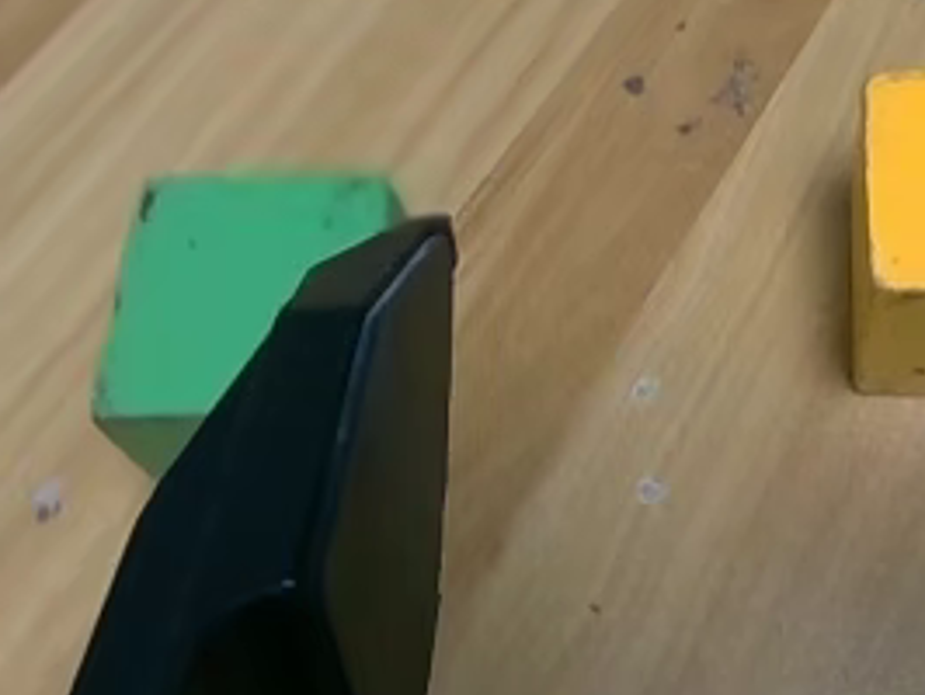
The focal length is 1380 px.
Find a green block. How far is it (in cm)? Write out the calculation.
Pixel: (227, 244)
Endpoints: (94, 395), (300, 173)
Span in pixels = √((300 − 94)² + (395 − 173)²) = 303 px
Physical span ≈ 4.5 cm
Depth = focal length × physical span / span in pixels = 1380 × 4.5 / 303 = 20.5 cm
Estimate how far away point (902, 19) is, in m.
0.280
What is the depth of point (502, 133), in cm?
26.8
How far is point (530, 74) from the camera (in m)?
0.276
